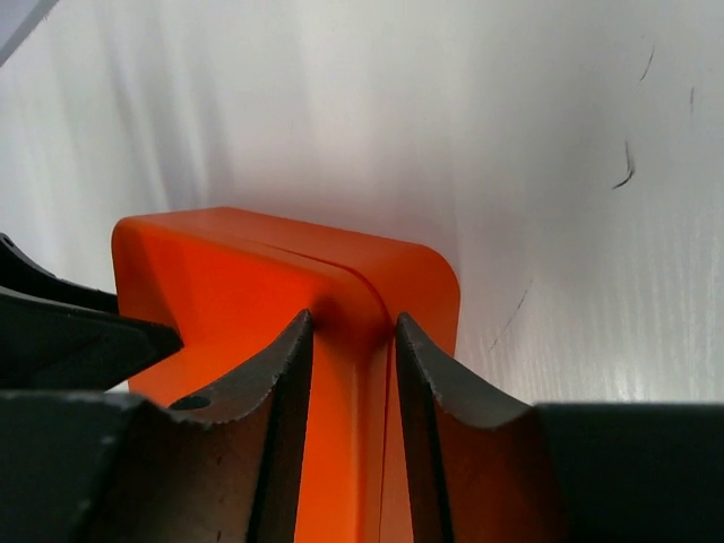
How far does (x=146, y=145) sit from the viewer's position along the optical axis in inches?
12.61

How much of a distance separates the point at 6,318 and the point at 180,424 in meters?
0.190

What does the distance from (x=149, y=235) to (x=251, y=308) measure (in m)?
0.079

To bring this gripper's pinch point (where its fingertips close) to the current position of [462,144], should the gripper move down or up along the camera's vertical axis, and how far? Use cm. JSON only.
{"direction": "up", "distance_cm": 6.8}

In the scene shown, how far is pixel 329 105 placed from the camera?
0.210 meters

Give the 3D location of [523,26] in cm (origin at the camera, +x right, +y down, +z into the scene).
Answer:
(5.5, -8.4, 15.1)

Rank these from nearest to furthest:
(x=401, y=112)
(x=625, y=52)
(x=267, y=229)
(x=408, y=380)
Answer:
(x=408, y=380), (x=625, y=52), (x=401, y=112), (x=267, y=229)

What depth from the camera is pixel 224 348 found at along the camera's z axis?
194 mm

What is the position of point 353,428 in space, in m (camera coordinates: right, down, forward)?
(-0.003, 0.053, 0.150)

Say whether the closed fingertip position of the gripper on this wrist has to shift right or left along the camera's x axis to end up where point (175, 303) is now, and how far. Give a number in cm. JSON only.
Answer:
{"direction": "left", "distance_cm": 8.8}

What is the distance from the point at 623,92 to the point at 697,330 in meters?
0.079

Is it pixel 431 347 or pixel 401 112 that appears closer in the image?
pixel 431 347

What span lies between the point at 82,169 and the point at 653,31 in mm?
436

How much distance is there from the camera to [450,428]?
0.209 feet

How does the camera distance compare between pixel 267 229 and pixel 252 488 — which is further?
pixel 267 229

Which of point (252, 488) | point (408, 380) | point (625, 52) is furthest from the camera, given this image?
point (625, 52)

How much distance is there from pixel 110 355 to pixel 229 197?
11.5 cm

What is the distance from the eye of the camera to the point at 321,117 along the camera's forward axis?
0.215m

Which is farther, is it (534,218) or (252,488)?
(534,218)

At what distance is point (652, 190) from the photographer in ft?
0.453

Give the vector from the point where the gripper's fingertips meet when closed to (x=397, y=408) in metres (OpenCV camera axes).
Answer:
(0.015, 0.032, 0.010)

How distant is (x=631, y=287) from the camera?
147mm

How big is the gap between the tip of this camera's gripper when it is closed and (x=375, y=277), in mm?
17

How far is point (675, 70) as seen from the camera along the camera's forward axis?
5.07 inches

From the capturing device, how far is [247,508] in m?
0.066

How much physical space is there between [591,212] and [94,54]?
1.234ft

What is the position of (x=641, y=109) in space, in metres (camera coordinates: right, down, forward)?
(0.086, -0.050, 0.136)
